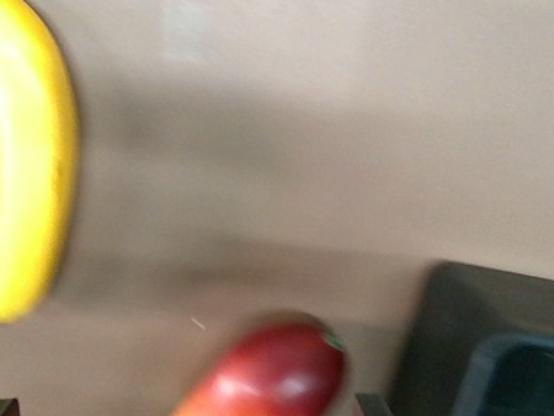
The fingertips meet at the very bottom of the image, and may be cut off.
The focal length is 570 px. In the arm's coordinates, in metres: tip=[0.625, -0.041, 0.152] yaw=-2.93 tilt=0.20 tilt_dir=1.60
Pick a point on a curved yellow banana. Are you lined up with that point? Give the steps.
Curved yellow banana: at (12, 50)
Where the gripper would land: (217, 225)
Offset right in the picture ≈ -0.092 m
Offset up in the picture ≈ 0.099 m
Picture right, in the arm's axes = (cos(yaw), sin(yaw)) = (cos(-2.93), sin(-2.93)) = (-0.978, -0.210)
Picture up, in the arm's axes = (-sin(yaw), cos(yaw)) = (0.210, -0.978)
Move = offset right · picture right + offset up · picture up = -0.092 · (-0.978, -0.210) + 0.099 · (0.210, -0.978) = (0.111, -0.078) m
Target = tip + move = (0.625, -0.041) + (0.111, -0.078) = (0.736, -0.119) m
Length of the move = √(0.111² + (-0.078)²) = 0.136 m
Lined up (within 0.02 m)? 0.136 ≥ 0.02, so no
